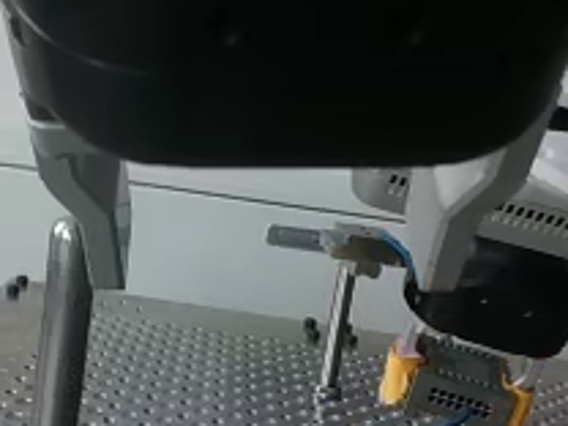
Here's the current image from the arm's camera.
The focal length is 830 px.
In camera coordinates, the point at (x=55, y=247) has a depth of 19.3 cm.
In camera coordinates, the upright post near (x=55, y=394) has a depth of 19.9 cm.
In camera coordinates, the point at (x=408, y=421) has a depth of 52.7 cm.
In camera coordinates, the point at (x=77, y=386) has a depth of 20.2 cm.
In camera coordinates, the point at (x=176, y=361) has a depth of 55.5 cm.
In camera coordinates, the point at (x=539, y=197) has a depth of 25.8 cm.
